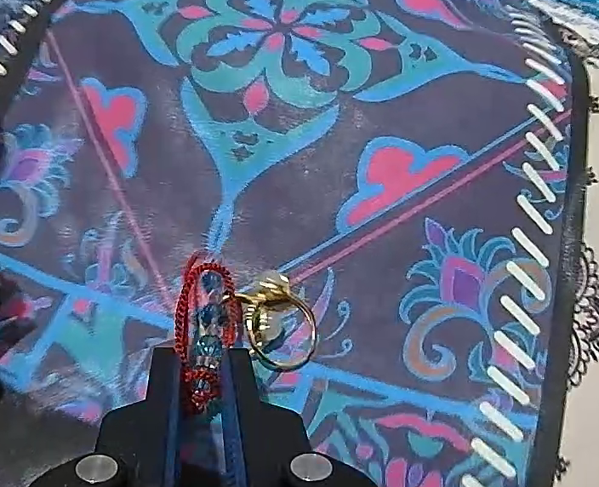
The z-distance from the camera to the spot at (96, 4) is 176 millimeters.
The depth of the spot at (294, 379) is 132 millimeters.
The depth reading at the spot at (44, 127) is 161 millimeters.
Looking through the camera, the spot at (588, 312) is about 137 millimeters away.
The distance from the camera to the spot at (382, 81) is 155 millimeters.
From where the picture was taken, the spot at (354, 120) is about 151 millimeters away.
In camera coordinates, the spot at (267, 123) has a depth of 153 millimeters.
